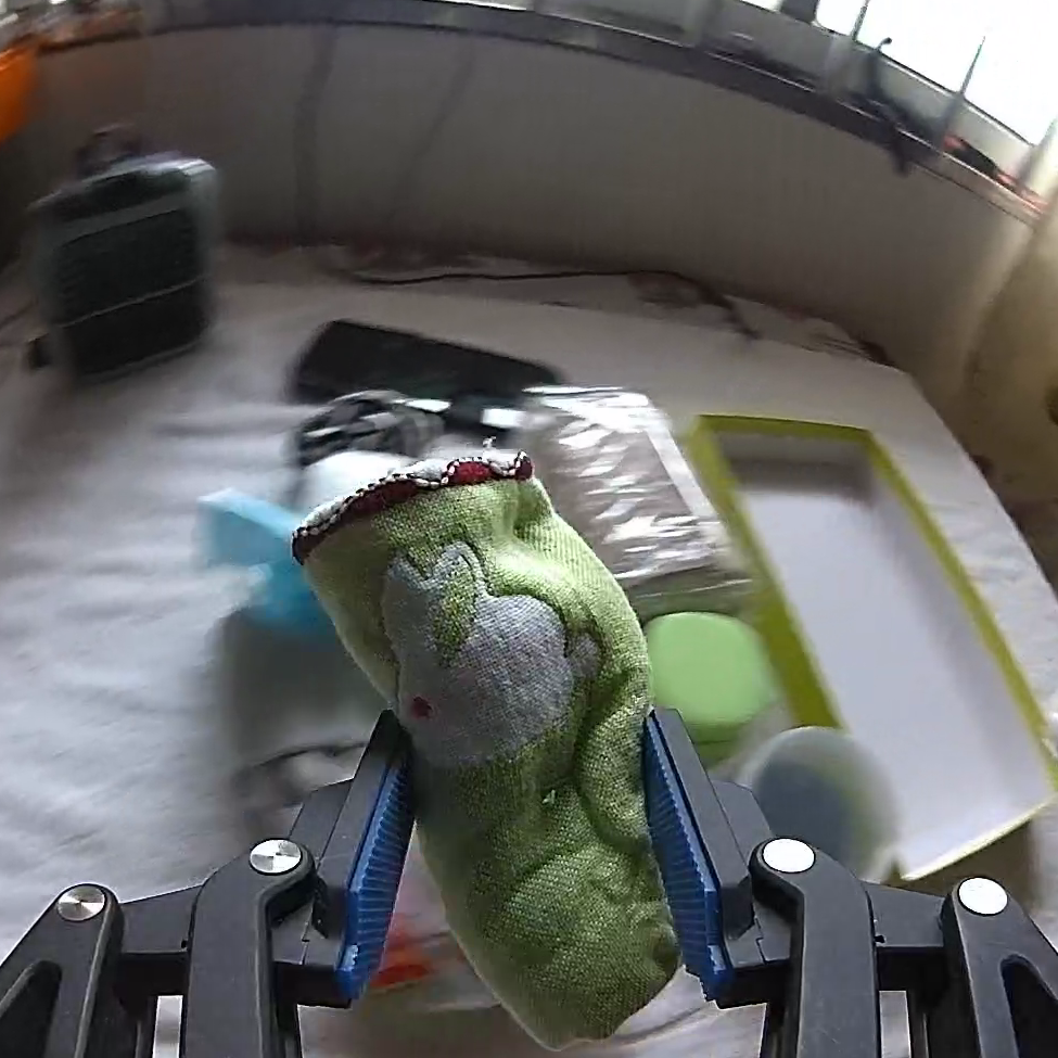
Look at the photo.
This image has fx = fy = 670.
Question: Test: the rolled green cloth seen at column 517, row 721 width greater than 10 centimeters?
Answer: No.

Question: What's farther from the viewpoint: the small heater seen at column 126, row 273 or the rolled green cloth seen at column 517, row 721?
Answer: The small heater.

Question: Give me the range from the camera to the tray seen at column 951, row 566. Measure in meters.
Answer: About 0.352 meters.

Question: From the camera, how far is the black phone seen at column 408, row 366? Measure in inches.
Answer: About 15.6 inches.

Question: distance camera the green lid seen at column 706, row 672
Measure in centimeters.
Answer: About 23.6 centimeters.

